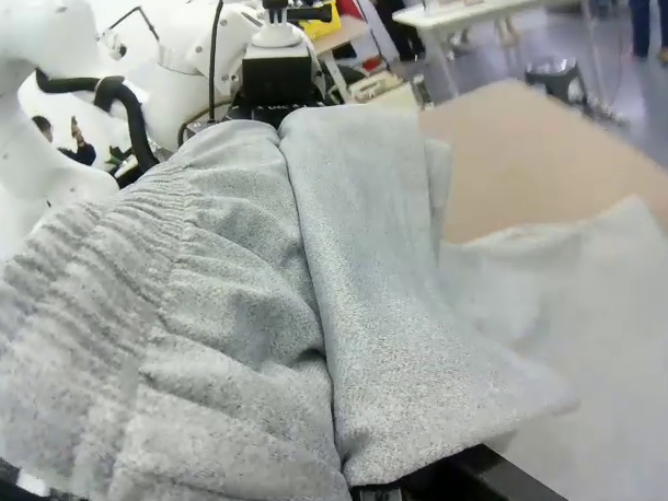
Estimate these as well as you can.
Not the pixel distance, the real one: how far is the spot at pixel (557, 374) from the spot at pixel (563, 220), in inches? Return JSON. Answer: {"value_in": 7.7}
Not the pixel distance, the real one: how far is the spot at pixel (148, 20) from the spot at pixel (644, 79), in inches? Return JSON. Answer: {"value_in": 126.2}
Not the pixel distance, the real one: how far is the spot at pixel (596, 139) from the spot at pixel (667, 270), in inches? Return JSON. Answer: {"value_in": 10.2}
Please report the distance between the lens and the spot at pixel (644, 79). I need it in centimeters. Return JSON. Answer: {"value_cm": 192.2}
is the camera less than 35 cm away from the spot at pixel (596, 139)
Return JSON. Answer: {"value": false}
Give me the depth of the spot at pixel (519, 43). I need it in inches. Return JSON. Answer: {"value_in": 126.3}
